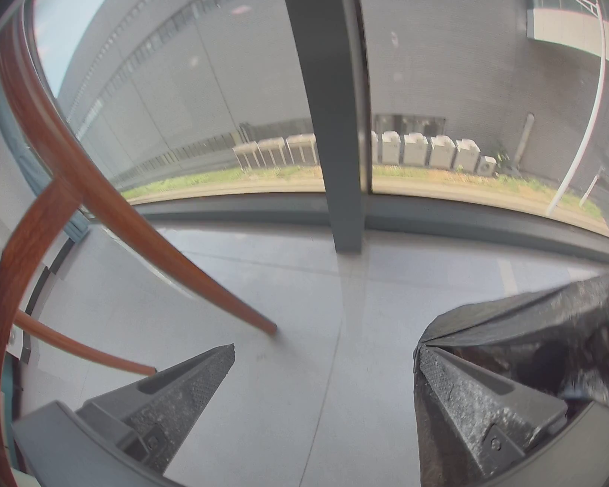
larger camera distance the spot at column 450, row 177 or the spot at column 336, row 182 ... The spot at column 450, row 177
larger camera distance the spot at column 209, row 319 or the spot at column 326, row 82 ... The spot at column 209, row 319
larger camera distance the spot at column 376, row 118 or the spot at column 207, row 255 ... The spot at column 207, row 255
